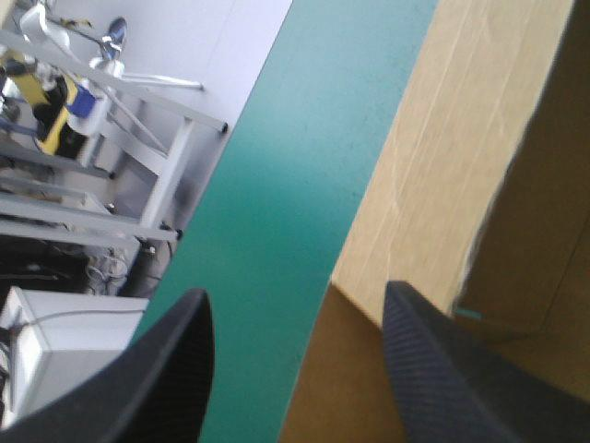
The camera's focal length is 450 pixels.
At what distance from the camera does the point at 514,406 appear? Roughly 0.065 m
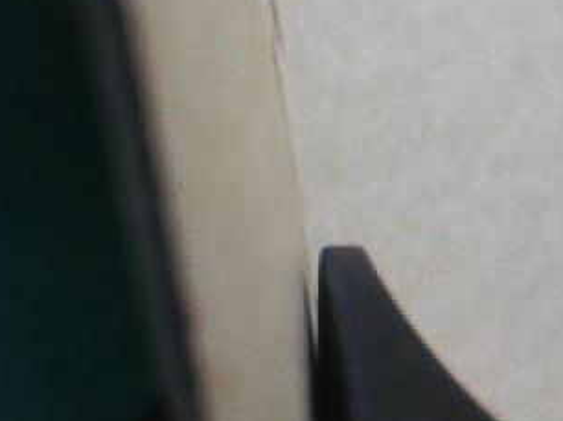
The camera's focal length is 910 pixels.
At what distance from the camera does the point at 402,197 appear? Roughly 0.172 m
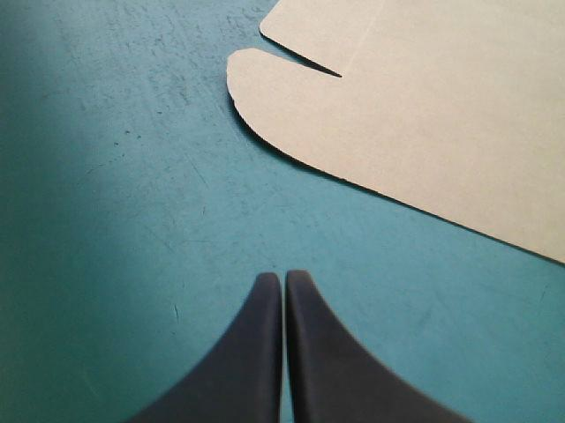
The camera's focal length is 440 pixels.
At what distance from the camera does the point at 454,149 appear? Roughly 0.338 m
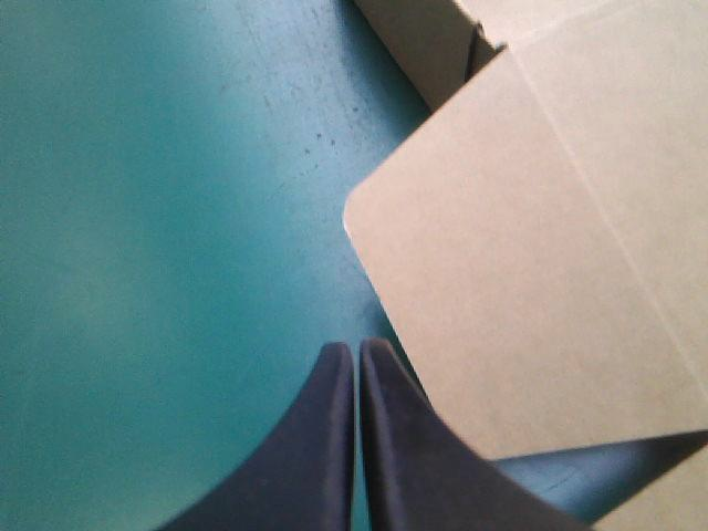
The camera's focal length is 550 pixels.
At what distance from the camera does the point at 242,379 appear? Roughly 0.283 m
